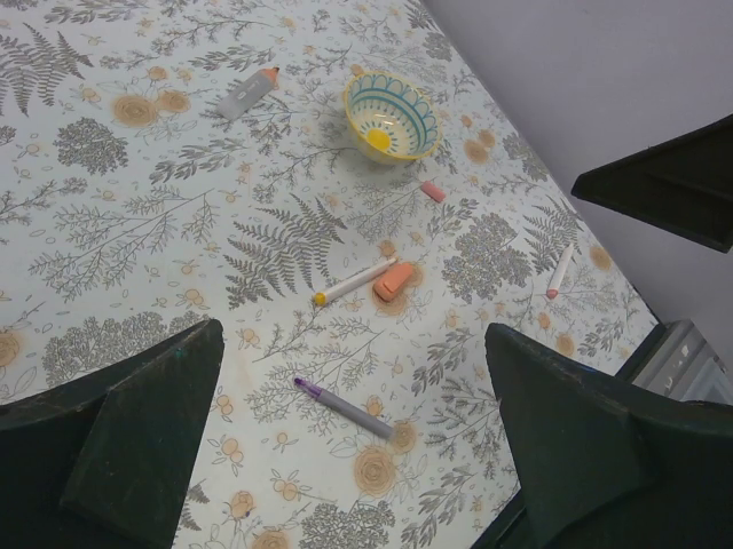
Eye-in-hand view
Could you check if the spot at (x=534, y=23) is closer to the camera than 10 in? no
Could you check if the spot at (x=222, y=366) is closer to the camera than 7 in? no
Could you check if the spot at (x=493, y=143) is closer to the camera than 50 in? yes
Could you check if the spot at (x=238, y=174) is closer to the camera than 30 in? yes
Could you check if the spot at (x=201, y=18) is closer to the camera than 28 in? yes
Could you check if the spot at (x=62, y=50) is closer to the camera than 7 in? no
